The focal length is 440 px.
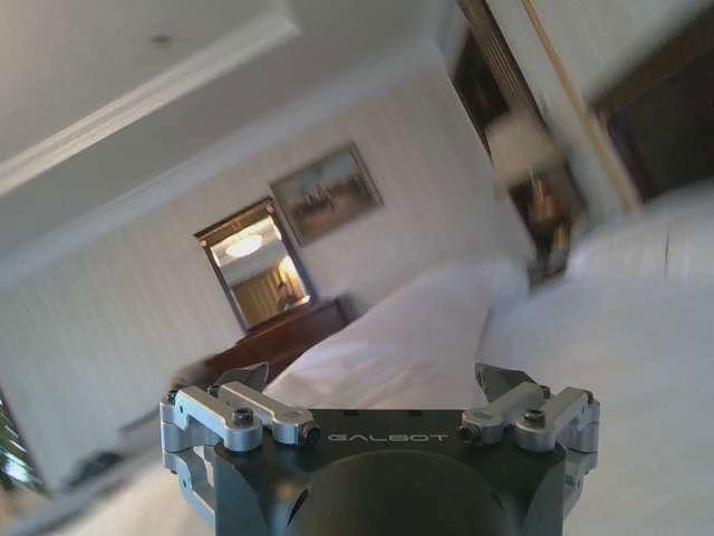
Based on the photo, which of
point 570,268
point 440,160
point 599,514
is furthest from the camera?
point 440,160

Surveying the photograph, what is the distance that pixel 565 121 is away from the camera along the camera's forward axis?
206.3cm

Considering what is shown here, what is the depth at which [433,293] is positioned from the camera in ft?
3.72

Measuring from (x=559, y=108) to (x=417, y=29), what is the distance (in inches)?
64.66

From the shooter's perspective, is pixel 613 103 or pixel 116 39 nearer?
pixel 613 103

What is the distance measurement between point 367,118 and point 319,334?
1728mm

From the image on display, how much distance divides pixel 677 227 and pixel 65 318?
4.24 m

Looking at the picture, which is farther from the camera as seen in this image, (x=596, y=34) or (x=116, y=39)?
(x=116, y=39)

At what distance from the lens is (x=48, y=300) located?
12.240 ft

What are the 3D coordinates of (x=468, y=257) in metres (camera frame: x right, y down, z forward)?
(0.907, -0.109, 3.412)

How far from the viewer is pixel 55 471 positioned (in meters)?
3.74

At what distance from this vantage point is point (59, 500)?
10.198 feet

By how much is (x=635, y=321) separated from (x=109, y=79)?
270.5 centimetres

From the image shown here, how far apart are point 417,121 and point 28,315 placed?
3.68 metres

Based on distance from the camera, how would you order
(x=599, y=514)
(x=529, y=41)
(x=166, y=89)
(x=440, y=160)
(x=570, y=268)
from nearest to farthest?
1. (x=599, y=514)
2. (x=570, y=268)
3. (x=529, y=41)
4. (x=166, y=89)
5. (x=440, y=160)

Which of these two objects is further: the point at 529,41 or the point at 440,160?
the point at 440,160

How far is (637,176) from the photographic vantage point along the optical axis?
65.28 inches

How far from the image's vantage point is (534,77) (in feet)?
7.03

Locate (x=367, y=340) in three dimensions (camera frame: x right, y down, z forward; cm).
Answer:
(3.1, 13.6, 86.9)

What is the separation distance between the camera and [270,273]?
3542 mm

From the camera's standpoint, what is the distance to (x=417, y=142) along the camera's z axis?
3420 mm

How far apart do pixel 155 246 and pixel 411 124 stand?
2315 mm

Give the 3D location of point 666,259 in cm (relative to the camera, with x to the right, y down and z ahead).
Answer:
(78.8, -3.0, 108.4)
